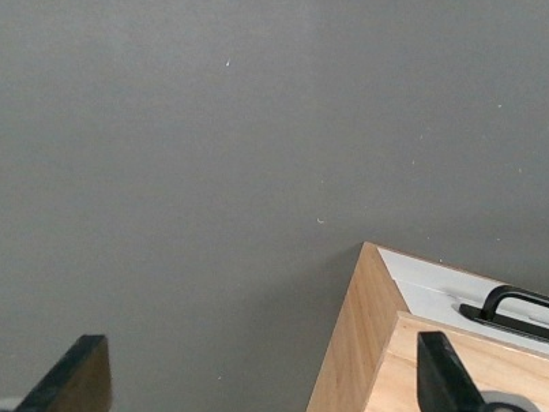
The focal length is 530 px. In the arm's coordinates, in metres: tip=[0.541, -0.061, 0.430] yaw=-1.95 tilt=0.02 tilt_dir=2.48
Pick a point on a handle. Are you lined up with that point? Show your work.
Handle: pixel (502, 292)
Spot straight below the gripper: (291, 182)
Offset right in the image ~ 0.183 m
Offset up in the image ~ -0.078 m
Image right, in the arm's axes = (cos(yaw), sin(yaw)) = (cos(-1.95), sin(-1.95)) = (-0.370, -0.929)
Image up, in the arm's axes = (-sin(yaw), cos(yaw)) = (0.929, -0.370)
Move = offset right * image right + offset up * image up = 0.183 * (-0.370, -0.929) + (-0.078) * (0.929, -0.370) = (-0.140, -0.141) m
Goal = tip + move = (0.541, -0.061) + (-0.140, -0.141) = (0.401, -0.202) m
Distance to move = sqrt((-0.140)**2 + (-0.141)**2) = 0.199 m
Lined up (within 0.02 m)? 0.199 >= 0.02, so no
